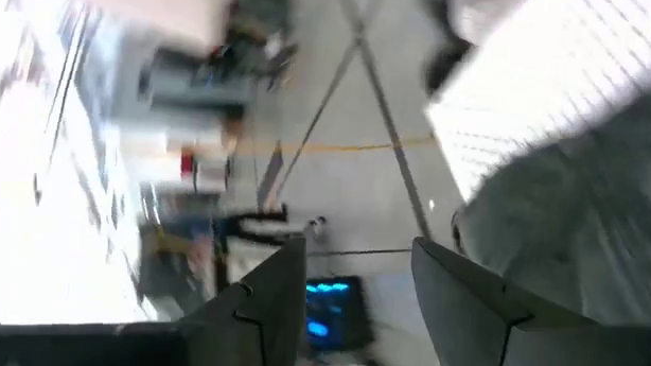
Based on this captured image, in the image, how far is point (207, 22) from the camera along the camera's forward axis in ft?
0.92

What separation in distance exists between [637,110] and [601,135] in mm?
21

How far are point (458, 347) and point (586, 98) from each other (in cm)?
22.9

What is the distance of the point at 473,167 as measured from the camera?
313 mm

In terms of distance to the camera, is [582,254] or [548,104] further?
[548,104]

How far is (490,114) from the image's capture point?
299 mm

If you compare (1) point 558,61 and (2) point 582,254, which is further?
(1) point 558,61

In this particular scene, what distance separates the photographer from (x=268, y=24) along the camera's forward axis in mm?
4272

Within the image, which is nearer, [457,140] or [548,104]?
[548,104]

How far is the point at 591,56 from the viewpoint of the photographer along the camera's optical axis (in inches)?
8.91

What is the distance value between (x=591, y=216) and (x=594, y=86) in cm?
9.7

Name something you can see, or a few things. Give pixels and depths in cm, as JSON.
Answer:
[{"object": "hat", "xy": [578, 216], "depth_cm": 18.8}]

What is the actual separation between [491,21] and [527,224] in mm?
348

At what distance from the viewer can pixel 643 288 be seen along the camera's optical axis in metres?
0.15

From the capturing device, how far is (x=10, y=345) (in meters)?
0.04

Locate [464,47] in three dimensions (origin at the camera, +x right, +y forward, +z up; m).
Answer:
(0.202, 0.499, 0.197)

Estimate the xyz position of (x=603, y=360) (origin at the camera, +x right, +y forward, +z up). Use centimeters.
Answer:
(3.4, 4.1, -2.1)

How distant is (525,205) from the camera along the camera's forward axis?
207mm
